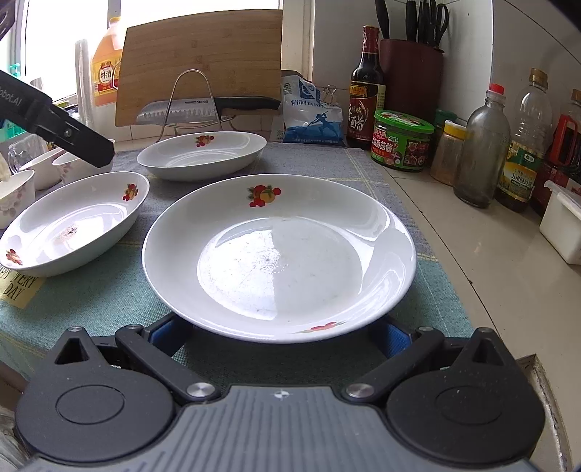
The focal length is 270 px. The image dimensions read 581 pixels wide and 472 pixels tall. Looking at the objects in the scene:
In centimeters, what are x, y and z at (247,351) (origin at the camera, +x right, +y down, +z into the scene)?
(-1.8, 5.5, 13.7)

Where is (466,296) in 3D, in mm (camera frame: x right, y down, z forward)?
(144, 37, 171)

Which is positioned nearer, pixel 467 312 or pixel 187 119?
pixel 467 312

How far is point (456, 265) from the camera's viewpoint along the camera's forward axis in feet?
0.661

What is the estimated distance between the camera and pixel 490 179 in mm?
270

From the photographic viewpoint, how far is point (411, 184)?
1.124 feet

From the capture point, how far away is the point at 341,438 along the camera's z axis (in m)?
0.041

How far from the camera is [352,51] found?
0.451 metres

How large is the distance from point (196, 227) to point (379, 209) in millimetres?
147

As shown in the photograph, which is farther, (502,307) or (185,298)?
(502,307)

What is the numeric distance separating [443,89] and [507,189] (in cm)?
23.6

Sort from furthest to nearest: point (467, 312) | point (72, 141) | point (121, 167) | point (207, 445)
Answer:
point (121, 167)
point (467, 312)
point (72, 141)
point (207, 445)

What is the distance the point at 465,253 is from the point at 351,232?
4.72 inches

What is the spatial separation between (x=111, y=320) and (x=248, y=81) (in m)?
0.487

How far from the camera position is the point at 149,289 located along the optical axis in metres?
0.173

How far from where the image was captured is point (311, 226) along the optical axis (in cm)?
23.1

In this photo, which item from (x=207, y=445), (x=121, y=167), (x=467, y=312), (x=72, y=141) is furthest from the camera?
(x=121, y=167)

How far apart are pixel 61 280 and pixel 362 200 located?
268 millimetres

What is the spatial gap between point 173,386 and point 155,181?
33.0cm

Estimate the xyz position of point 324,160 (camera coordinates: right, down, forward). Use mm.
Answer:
(66, -134, 395)

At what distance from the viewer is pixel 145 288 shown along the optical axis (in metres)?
0.173

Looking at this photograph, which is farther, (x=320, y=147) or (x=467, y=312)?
(x=320, y=147)

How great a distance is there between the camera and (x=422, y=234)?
23.6 centimetres
